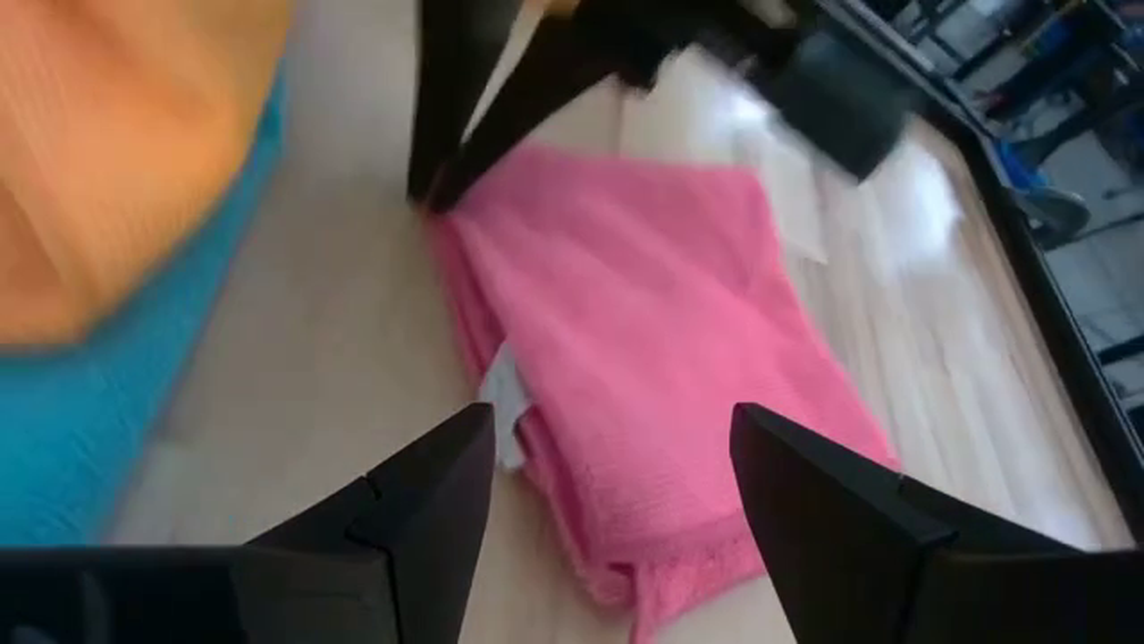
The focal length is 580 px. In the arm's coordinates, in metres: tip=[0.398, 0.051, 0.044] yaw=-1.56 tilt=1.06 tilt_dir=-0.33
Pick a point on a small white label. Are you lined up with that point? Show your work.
Small white label: at (503, 387)
Going straight down, the gripper lands at: (494, 505)
Gap right in the picture: about -0.003 m
Gap up in the picture: about 0.030 m
Picture right, in the arm's axes = (cos(yaw), sin(yaw)) = (cos(-1.56), sin(-1.56)) = (0.011, -1.000)
Picture up, in the arm's axes = (-sin(yaw), cos(yaw)) = (1.000, 0.011)
Move = gap right * picture right + gap up * picture up = -0.003 * (0.011, -1.000) + 0.030 * (1.000, 0.011) = (0.030, 0.003) m
New position = tip + move = (0.398, 0.051) + (0.030, 0.003) = (0.428, 0.054) m
Length of the move = sqrt(0.030^2 + 0.003^2) = 0.030 m
Lined up (within 0.02 m)? 0.030 >= 0.02, so no
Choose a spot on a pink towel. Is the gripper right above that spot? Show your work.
Pink towel: at (610, 253)
Going straight down, the gripper lands at: (494, 505)
Gap right in the picture: about 0.033 m
Gap up in the picture: about 0.094 m
Picture right, in the arm's axes = (cos(yaw), sin(yaw)) = (cos(-1.56), sin(-1.56)) = (0.011, -1.000)
Picture up, in the arm's axes = (-sin(yaw), cos(yaw)) = (1.000, 0.011)
Move = gap right * picture right + gap up * picture up = 0.033 * (0.011, -1.000) + 0.094 * (1.000, 0.011) = (0.094, -0.032) m
New position = tip + move = (0.398, 0.051) + (0.094, -0.032) = (0.492, 0.019) m
Length of the move = sqrt(0.094^2 + (-0.032)^2) = 0.099 m
Lined up (within 0.02 m)? 0.099 >= 0.02, so no
